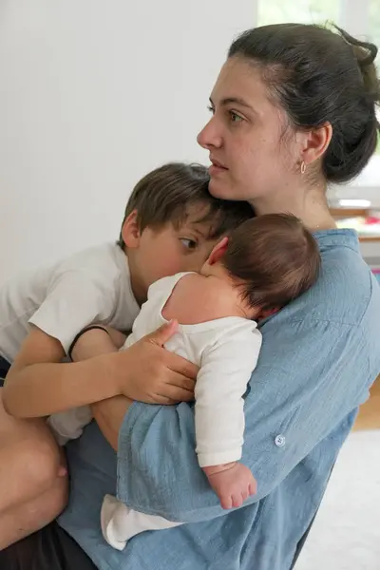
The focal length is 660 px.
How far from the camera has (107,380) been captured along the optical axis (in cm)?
97

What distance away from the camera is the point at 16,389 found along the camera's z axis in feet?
3.45

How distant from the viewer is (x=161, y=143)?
2.32 m

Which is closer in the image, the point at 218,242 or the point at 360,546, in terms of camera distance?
the point at 218,242

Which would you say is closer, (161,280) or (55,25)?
(161,280)

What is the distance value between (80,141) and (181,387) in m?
1.47

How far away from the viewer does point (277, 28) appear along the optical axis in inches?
45.1

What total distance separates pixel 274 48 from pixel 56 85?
1210 millimetres

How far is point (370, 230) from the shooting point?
296cm

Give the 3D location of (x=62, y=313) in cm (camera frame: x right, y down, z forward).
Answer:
(-21, 5, 108)

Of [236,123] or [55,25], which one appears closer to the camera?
[236,123]

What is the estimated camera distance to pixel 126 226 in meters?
1.27

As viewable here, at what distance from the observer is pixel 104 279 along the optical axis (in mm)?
1166

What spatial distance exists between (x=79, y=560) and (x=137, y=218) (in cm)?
61

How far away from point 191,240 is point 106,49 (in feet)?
4.09

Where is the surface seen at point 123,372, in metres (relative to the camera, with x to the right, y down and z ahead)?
(-0.10, 0.13, 0.96)

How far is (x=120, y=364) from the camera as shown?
0.97 meters

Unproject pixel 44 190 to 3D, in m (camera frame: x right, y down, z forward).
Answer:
(-0.49, -0.32, 2.23)

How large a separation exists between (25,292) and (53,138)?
1.02 metres

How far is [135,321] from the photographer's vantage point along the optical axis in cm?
106

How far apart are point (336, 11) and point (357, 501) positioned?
2.25 meters
